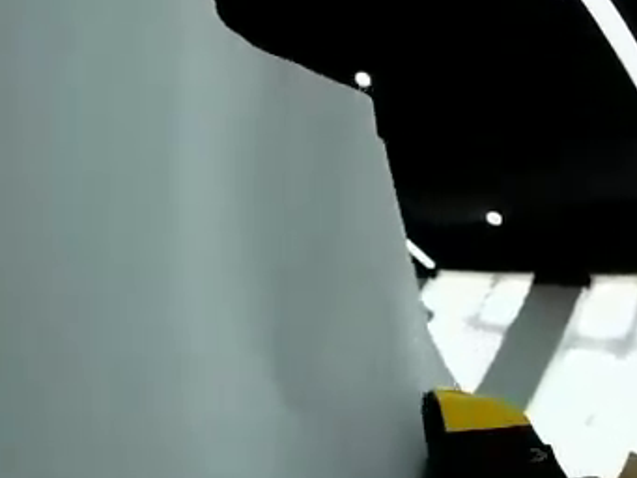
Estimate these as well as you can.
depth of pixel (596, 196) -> 7.9 ft
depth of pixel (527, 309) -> 10.5 ft
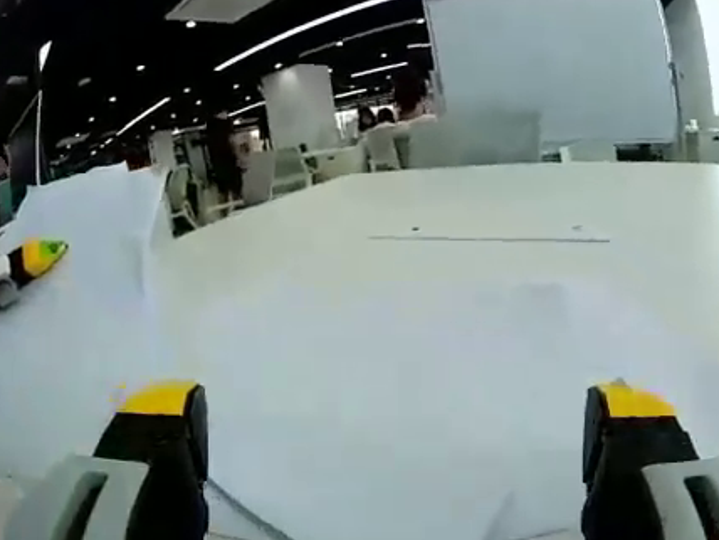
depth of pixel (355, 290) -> 1.0 ft
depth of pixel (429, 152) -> 3.6 ft
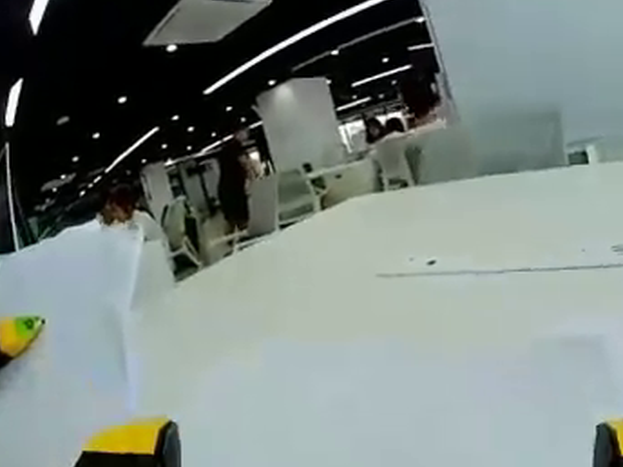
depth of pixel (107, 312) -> 0.9 ft
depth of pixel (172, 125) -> 16.5 ft
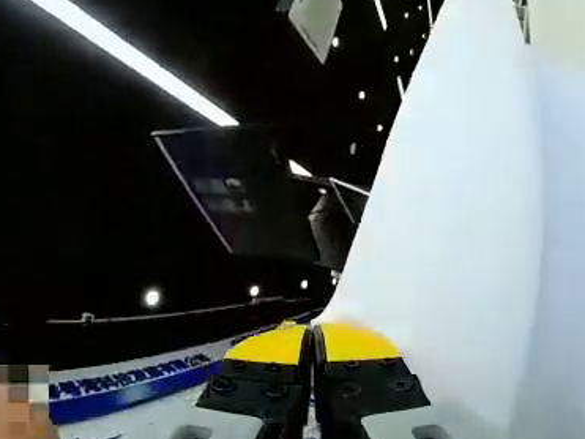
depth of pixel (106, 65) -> 5.9 ft
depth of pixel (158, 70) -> 5.6 ft
